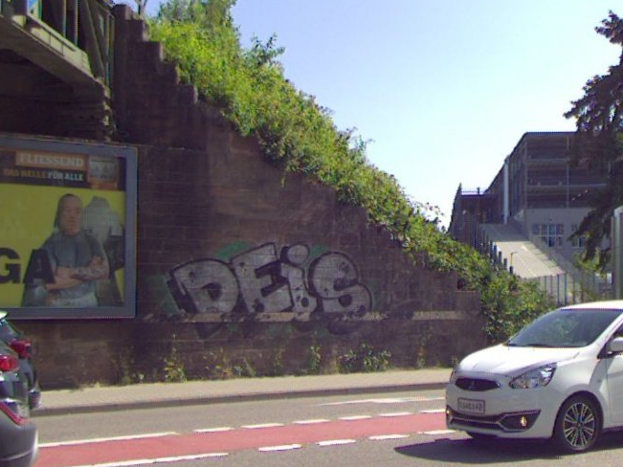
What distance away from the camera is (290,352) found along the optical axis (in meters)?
18.1

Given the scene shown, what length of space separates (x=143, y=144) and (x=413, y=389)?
20.6 ft

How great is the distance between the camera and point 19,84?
17304mm

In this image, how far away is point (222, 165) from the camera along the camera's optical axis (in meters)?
17.6

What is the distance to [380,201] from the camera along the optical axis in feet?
64.3

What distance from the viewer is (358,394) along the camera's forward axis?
47.6ft

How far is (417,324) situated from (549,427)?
34.6 ft

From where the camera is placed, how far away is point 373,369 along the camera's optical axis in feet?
58.1

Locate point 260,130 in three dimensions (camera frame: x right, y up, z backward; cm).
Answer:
(-92, 185, -1805)

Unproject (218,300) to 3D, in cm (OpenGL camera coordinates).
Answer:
(-168, -121, -1750)

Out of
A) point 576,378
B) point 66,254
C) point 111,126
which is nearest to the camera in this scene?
point 576,378

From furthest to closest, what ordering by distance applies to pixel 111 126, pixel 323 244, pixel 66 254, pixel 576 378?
pixel 323 244, pixel 111 126, pixel 66 254, pixel 576 378

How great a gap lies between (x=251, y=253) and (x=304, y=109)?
3.47 meters

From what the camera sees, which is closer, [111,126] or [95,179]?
[95,179]

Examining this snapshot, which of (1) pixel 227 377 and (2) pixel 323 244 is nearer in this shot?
(1) pixel 227 377

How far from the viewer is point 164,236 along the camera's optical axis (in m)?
17.1

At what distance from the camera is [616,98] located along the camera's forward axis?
3919 cm

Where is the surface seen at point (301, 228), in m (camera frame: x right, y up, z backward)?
(-0.16, 0.09, -18.40)

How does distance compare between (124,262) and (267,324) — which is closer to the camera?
(124,262)

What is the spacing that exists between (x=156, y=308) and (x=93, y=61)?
4250 mm

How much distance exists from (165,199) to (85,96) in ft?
7.28

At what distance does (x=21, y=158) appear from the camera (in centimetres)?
1568

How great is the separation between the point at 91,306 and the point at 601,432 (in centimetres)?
923
